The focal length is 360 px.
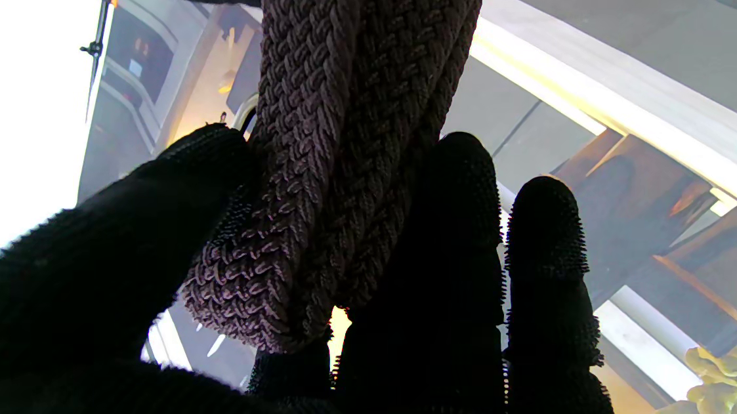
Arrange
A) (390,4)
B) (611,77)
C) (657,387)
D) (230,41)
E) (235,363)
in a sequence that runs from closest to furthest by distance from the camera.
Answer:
(390,4)
(657,387)
(611,77)
(235,363)
(230,41)

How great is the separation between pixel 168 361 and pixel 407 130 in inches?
31.65

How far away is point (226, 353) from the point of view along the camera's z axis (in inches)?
23.70

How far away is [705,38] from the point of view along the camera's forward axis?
0.946ft

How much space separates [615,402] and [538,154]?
23.2cm

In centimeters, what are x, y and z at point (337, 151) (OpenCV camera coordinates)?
(-0.8, -1.4, 8.9)

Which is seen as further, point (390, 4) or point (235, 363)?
point (235, 363)

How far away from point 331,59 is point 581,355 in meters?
0.10

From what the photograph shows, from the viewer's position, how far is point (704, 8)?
0.953 ft

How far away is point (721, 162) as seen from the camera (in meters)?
0.27

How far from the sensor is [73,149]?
1042mm

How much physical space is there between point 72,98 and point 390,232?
120.6 cm

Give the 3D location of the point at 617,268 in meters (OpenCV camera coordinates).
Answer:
(0.217, 0.053, 0.304)

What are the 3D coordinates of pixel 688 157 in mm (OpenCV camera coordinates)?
(263, -41, 286)

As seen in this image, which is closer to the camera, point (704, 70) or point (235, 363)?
point (704, 70)

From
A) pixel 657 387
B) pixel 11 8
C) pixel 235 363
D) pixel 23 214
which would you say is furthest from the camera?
pixel 23 214

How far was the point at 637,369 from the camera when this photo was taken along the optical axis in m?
0.29

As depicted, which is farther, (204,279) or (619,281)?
(619,281)

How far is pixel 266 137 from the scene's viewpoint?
0.09 metres

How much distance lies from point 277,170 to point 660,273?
33.6 cm

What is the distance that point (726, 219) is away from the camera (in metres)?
0.27

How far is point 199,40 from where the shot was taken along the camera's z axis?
0.72 metres

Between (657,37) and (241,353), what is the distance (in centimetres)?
65.9
